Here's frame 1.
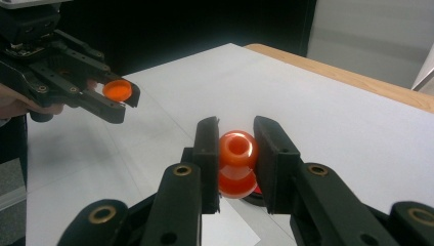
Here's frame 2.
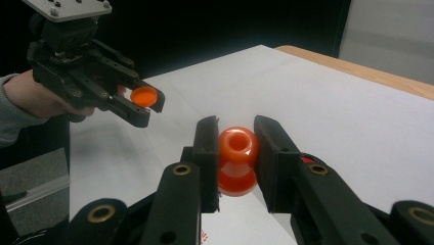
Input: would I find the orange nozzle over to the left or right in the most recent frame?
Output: Left
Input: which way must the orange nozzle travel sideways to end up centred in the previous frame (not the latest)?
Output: Right
